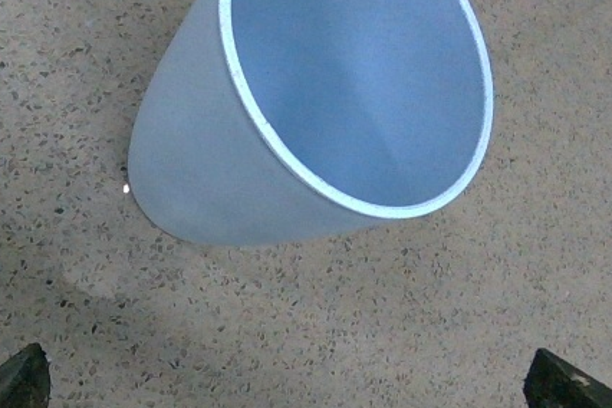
- How far does the hand need to go straight ahead to be even with the blue cup at <331, 82>? In m, please.
= 0.111
- What's the planar correction from the current tool axis to the blue cup at <331, 82>? In m, please. Count right and up as positive.
= [0.022, 0.025]
